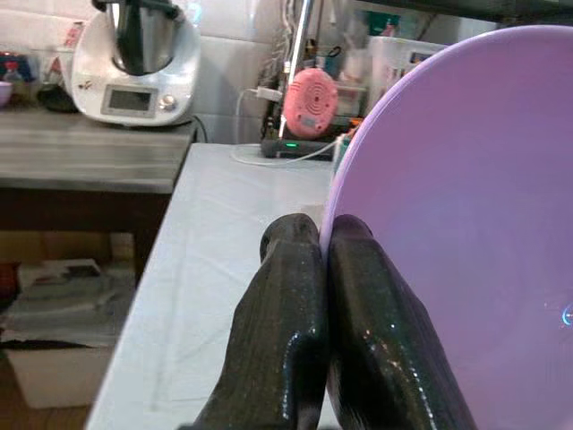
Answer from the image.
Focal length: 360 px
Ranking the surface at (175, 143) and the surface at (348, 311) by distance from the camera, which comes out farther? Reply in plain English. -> Looking at the surface at (175, 143) and the surface at (348, 311), the one further back is the surface at (175, 143).
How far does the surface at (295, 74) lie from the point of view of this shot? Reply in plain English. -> Measured from the camera, the surface at (295, 74) is 83.3 cm away.
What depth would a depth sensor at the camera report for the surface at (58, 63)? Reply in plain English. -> The surface at (58, 63) appears at a camera distance of 100.5 cm.
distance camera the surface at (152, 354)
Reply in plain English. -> The surface at (152, 354) sits 22.0 cm from the camera.
